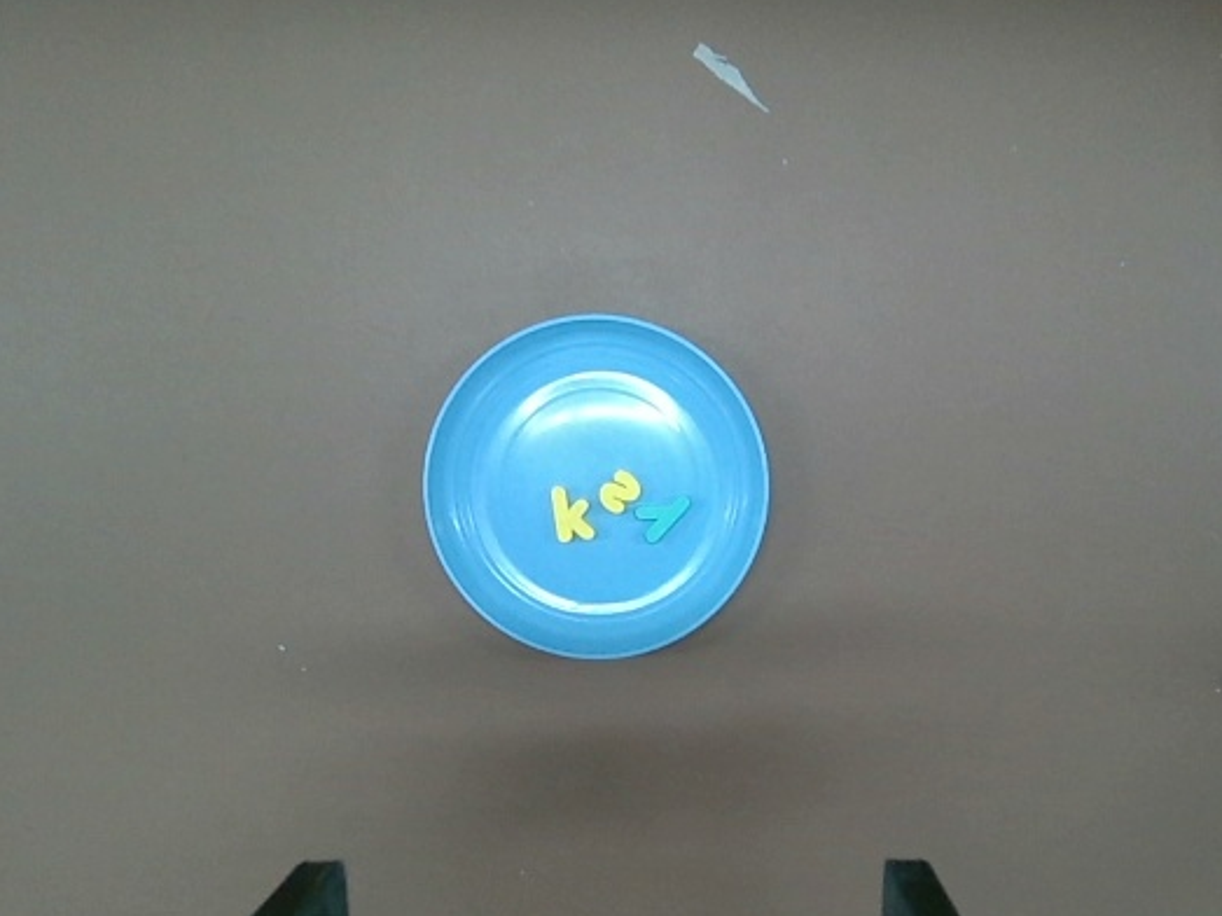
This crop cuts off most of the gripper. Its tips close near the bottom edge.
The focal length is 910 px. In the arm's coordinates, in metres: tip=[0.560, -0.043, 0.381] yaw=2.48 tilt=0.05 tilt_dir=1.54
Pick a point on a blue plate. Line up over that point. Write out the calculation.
Blue plate: at (599, 456)
Going straight down, the gripper lands at: (638, 559)
Error right in the picture ≈ -0.022 m
Error up in the picture ≈ 0.060 m
Picture right, in the arm's axes = (cos(yaw), sin(yaw)) = (cos(2.48), sin(2.48)) = (-0.789, 0.614)
Picture up, in the arm's axes = (-sin(yaw), cos(yaw)) = (-0.614, -0.789)
Move = error right * picture right + error up * picture up = -0.022 * (-0.789, 0.614) + 0.060 * (-0.614, -0.789) = (-0.019, -0.061) m
New position = tip + move = (0.560, -0.043) + (-0.019, -0.061) = (0.541, -0.104) m
Distance to move = sqrt((-0.019)^2 + (-0.061)^2) = 0.064 m
Already lined up (within 0.02 m)? 0.064 >= 0.02, so no
